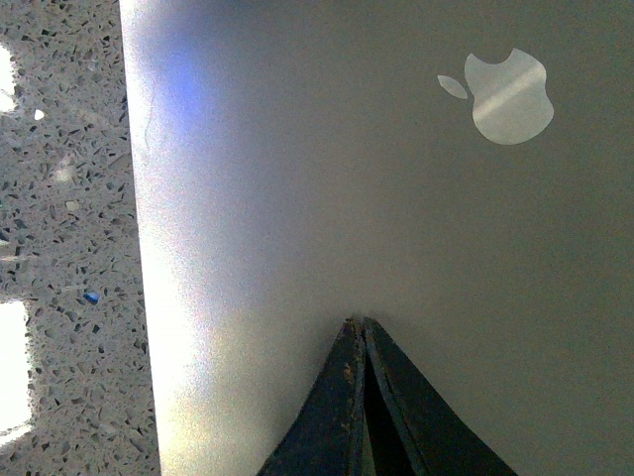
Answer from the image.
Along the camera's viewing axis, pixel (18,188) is 106 millimetres out.
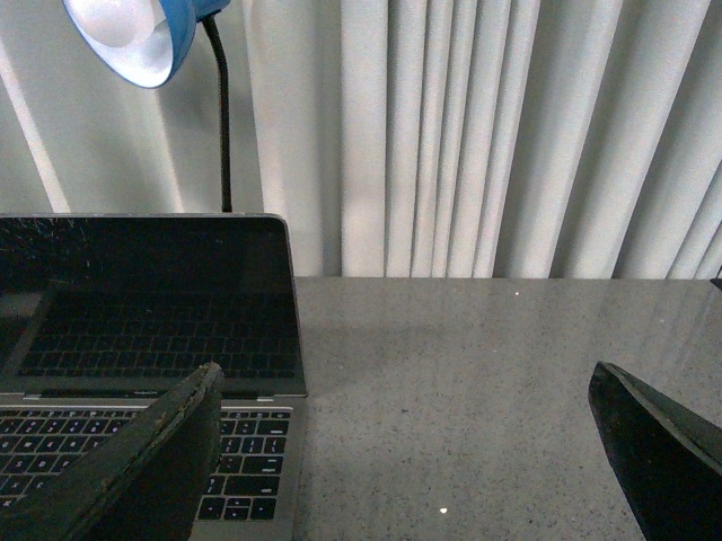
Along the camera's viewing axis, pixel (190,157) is 546 millimetres out.
